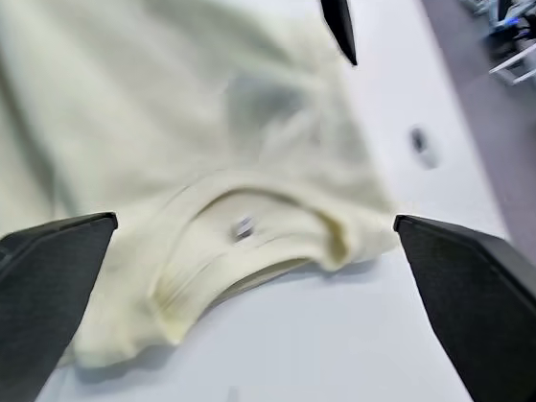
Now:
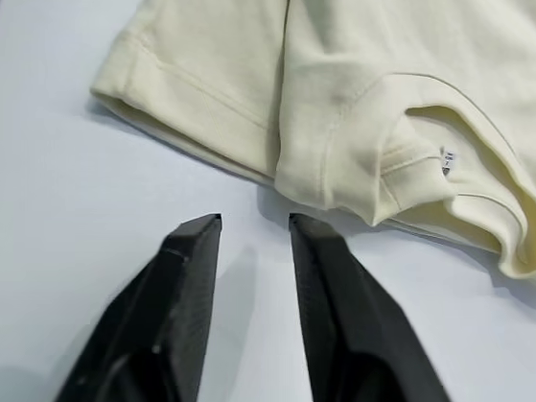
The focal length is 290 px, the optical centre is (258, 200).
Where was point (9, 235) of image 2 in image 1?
out of view
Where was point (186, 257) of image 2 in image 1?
on the gripper
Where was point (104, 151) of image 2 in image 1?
out of view
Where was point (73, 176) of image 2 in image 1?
out of view
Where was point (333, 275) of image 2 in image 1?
on the gripper
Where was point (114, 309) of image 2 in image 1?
on the gripper
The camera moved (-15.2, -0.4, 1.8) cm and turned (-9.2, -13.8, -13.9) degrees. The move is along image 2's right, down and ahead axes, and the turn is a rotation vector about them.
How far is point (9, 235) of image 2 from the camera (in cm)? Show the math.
In image 1: out of view, so can't triangulate
Estimated depth ≈ 9.9 cm
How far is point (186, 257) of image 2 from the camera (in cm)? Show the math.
In image 1: it moves with the camera, so can't triangulate
Estimated depth ≈ 6.8 cm
